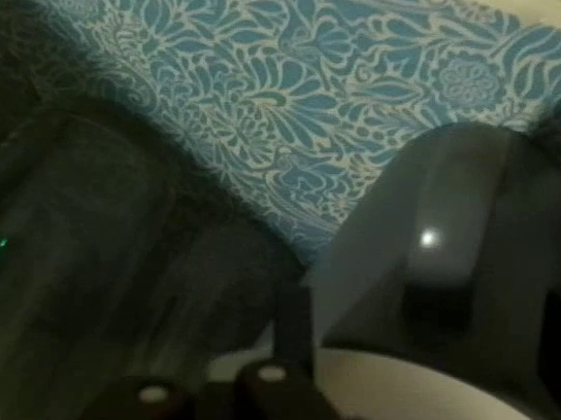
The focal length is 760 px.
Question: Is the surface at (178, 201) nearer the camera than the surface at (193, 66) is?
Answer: Nope.

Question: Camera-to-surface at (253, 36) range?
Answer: About 25.1 cm.

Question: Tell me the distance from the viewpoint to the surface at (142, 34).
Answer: About 26.8 cm.

